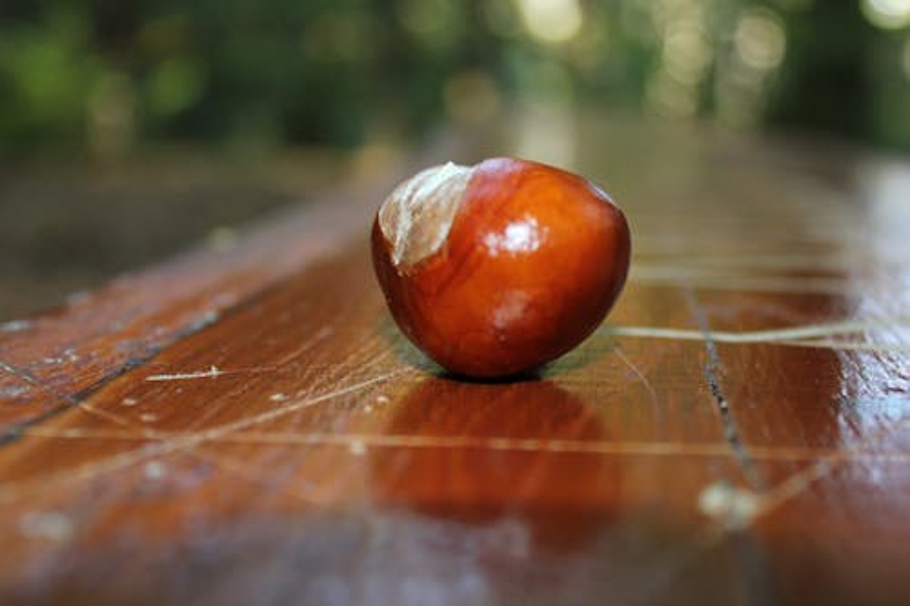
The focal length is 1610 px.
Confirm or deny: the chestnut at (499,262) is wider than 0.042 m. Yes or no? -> no
